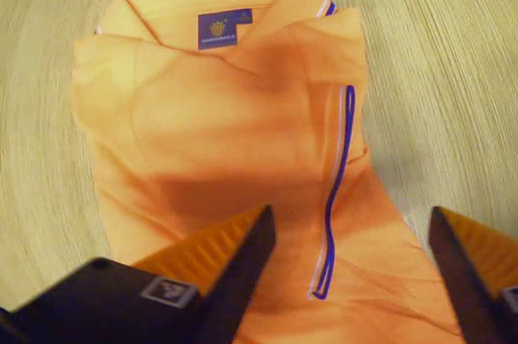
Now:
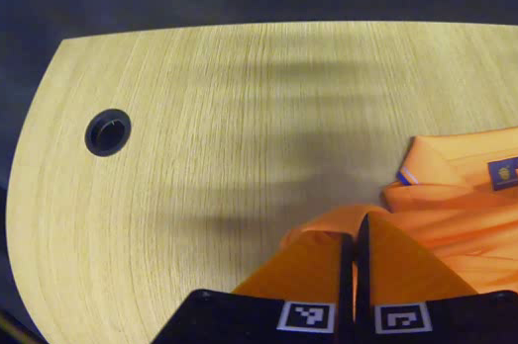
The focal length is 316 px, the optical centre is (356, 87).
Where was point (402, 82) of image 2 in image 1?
out of view
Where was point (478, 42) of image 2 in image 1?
out of view
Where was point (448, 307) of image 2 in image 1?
on the gripper
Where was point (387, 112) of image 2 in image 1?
out of view
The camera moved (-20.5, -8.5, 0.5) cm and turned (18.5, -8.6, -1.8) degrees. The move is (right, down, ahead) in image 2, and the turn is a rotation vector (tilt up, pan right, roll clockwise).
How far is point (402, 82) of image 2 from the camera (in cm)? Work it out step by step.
Same point in image 1: out of view, so can't triangulate
Estimated depth ≈ 31.1 cm
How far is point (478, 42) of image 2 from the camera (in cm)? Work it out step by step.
Same point in image 1: out of view, so can't triangulate
Estimated depth ≈ 35.7 cm
